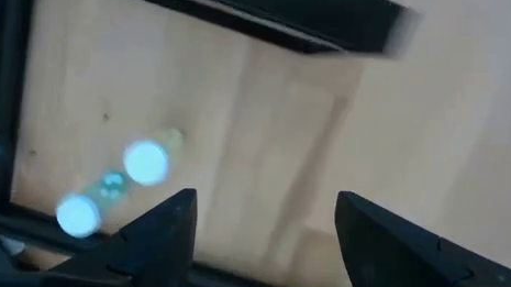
How wide is the white cap located at (x=77, y=211), so I know how far to open the claw? Answer: 2.9 cm
Range to the white cap located at (x=77, y=211)? Answer: 22.9 cm
